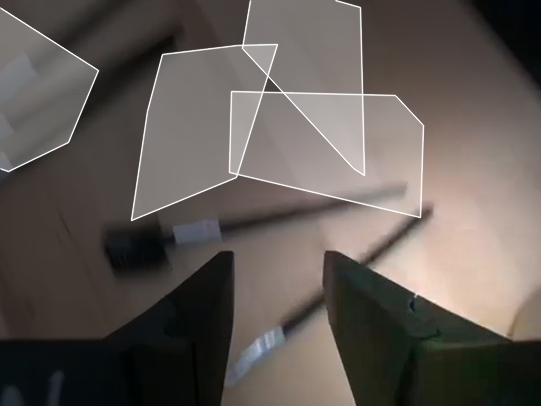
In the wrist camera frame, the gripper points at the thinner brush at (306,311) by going down.
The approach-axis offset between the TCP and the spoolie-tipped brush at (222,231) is 2 in.
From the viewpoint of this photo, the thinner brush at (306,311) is 6 in away.
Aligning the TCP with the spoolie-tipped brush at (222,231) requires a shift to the left.
